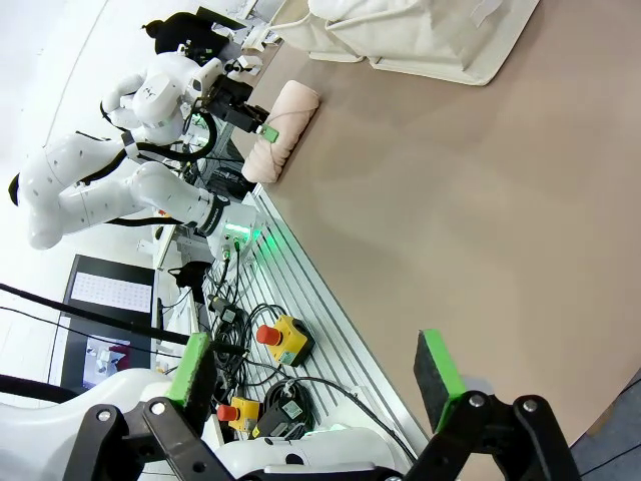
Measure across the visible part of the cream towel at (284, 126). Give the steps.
Physical size ≈ 21.5 cm
Opposite edges: (255, 182), (306, 86)
Apparent size = √((306 - 255)² + (182 - 86)²) = 109 px
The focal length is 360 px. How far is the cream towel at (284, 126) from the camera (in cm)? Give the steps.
Depth = focal length · physical size / apparent size = 360 · 21.5 / 109 = 71.0 cm
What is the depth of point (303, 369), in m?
0.71
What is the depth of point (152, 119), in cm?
65.6
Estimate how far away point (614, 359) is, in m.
0.20
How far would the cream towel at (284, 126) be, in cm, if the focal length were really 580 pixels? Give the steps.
Depth = focal length · physical size / apparent size = 580 · 21.5 / 109 = 114.4 cm
